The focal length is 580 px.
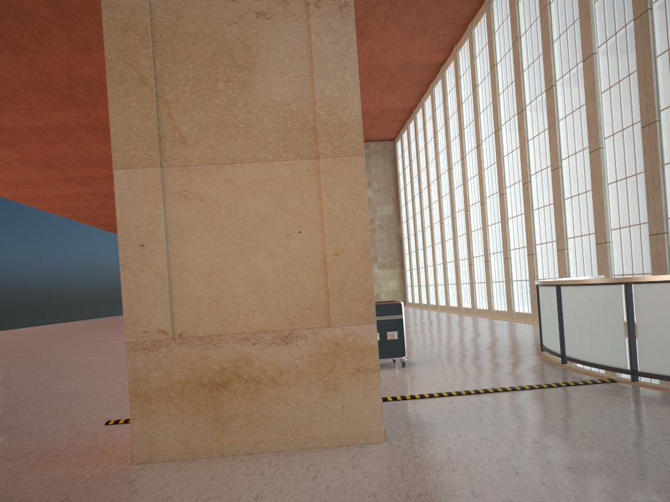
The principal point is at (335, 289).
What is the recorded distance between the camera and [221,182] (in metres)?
7.01

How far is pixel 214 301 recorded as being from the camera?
7.00 m

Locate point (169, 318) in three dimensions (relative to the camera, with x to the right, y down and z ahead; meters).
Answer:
(-1.99, 0.36, 6.93)

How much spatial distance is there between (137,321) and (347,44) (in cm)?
421

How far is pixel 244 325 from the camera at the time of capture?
702 centimetres

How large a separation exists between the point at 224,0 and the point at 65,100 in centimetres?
4170

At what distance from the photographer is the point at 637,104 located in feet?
62.9

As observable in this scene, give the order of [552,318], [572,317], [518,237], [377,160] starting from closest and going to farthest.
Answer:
1. [572,317]
2. [552,318]
3. [518,237]
4. [377,160]

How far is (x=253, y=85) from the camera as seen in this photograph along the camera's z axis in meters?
7.04

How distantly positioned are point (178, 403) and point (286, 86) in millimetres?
4058

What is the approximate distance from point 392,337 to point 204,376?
7110mm

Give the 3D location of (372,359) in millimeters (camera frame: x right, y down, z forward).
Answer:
(461, 869, 7092)

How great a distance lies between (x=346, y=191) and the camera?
7.08 meters

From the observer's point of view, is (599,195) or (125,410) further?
(599,195)

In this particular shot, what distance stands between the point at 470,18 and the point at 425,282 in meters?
23.2

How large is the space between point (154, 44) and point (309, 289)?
3.49 m

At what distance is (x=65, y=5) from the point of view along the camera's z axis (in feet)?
96.7

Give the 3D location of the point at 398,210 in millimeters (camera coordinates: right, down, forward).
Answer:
(6722, -8325, 61640)

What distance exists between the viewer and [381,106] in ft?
163

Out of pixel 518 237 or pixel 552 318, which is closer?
pixel 552 318

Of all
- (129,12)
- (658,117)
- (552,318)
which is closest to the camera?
(129,12)

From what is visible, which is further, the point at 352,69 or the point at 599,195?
the point at 599,195

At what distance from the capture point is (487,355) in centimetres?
1449
